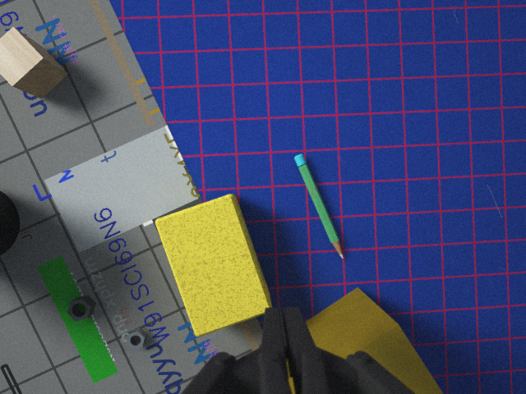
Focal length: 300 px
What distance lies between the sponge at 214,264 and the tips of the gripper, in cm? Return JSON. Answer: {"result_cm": 8.7}
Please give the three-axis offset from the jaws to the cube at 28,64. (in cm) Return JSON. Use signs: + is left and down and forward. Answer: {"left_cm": 17.0, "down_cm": -13.9, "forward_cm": 9.0}
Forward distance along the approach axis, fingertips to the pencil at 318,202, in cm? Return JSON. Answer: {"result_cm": 11.2}
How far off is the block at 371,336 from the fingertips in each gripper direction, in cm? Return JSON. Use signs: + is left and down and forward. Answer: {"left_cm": -5.9, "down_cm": 3.5, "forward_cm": 4.9}
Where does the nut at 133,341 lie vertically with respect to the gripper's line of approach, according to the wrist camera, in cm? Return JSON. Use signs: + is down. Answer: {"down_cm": 7.0}
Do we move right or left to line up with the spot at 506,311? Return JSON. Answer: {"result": "right"}
